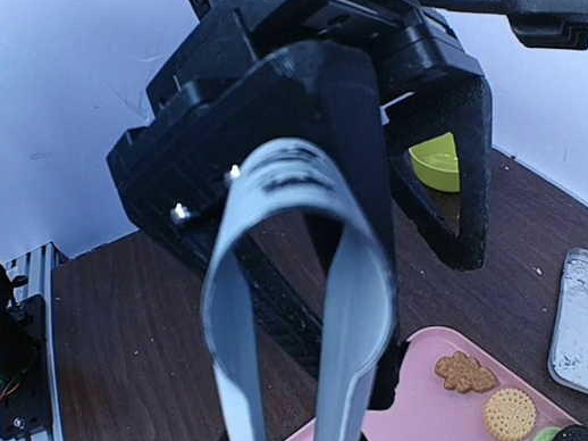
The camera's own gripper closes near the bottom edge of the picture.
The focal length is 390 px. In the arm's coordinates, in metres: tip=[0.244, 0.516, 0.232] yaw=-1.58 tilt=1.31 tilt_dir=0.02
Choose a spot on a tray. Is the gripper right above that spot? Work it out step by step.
Tray: at (431, 439)
Where the gripper would land: (293, 438)
Offset right in the image: about 0.086 m
Offset up in the image: about 0.064 m
Image right, in the arm's axes = (cos(yaw), sin(yaw)) = (cos(-1.58), sin(-1.58)) = (-0.009, -1.000)
Image up, in the arm's axes = (-sin(yaw), cos(yaw)) = (1.000, -0.009)
Move = offset right * image right + offset up * image up = 0.086 * (-0.009, -1.000) + 0.064 * (1.000, -0.009) = (0.063, -0.087) m
Target = tip + move = (0.244, 0.516) + (0.063, -0.087) = (0.307, 0.429) m
Length of the move = sqrt(0.063^2 + (-0.087)^2) = 0.107 m
Lined up (within 0.02 m)? 0.107 >= 0.02, so no
